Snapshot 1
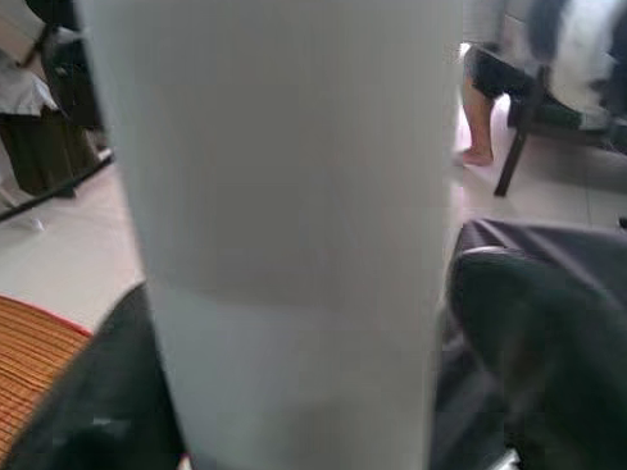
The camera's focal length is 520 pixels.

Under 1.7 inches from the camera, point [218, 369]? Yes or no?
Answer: No
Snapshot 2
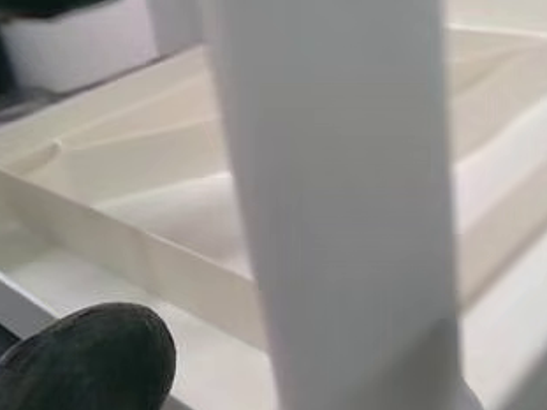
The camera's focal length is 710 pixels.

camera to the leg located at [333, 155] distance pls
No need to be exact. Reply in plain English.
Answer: It's 3 inches away.
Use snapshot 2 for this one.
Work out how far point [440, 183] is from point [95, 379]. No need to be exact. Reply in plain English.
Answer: Roughly 2 inches.
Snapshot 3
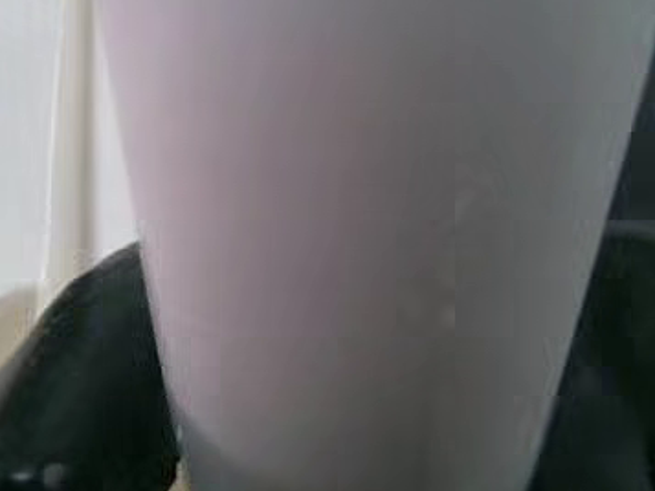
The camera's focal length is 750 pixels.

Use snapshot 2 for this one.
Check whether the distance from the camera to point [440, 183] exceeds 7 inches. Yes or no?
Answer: No
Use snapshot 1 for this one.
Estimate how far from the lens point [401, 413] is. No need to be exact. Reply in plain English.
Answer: Point [401, 413] sits about 3 inches away.
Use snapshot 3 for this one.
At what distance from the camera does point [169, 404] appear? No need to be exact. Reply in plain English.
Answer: I'd estimate 3 inches.
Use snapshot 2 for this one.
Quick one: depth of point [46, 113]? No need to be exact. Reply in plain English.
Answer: I'd say 16 inches.
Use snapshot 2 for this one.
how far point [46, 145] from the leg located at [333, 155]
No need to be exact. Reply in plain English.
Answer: Estimated: 13 inches.
